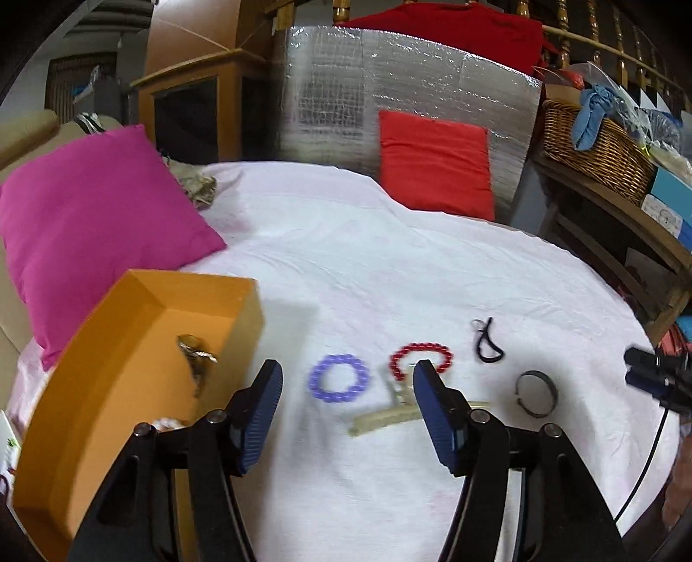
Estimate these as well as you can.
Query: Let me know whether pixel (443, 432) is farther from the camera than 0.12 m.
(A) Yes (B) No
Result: B
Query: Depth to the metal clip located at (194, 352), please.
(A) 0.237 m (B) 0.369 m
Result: A
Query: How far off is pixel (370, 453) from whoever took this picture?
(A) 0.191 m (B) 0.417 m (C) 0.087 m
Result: A
